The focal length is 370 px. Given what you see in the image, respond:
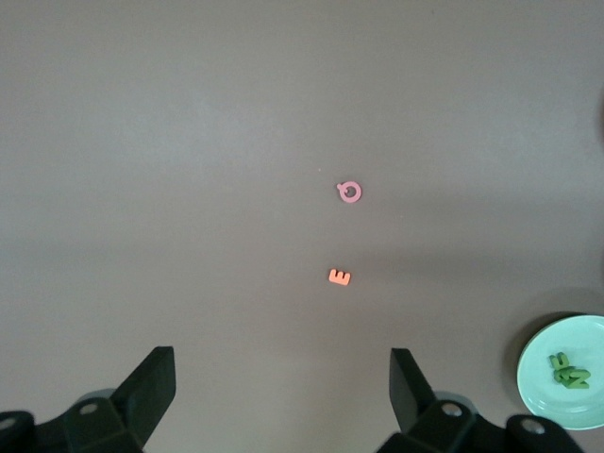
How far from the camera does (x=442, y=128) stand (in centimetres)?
55.0

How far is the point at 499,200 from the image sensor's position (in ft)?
1.848

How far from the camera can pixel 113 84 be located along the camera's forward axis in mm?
565

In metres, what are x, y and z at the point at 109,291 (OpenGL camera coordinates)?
(-0.336, -0.104, -0.627)

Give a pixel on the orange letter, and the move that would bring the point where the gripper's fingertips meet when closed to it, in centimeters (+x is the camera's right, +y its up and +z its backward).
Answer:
[340, 276], offset (6.7, -1.3, -42.7)

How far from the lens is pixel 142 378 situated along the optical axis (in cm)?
12.2

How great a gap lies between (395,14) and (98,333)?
0.711 meters

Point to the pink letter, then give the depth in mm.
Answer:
(349,192), 574 mm

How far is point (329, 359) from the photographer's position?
2.052 feet

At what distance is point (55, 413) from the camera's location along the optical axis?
676 millimetres

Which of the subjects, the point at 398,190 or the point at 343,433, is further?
the point at 343,433

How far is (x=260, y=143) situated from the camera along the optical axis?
22.41 inches

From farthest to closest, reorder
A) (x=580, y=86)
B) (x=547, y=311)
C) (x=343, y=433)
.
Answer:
1. (x=343, y=433)
2. (x=547, y=311)
3. (x=580, y=86)

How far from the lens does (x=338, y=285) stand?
1.973ft

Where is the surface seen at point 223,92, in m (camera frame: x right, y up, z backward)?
(-0.125, 0.211, -0.559)

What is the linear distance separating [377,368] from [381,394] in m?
0.051

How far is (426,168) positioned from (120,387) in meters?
0.528

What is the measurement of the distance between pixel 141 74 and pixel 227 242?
0.959 feet

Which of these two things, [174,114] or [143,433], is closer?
[143,433]
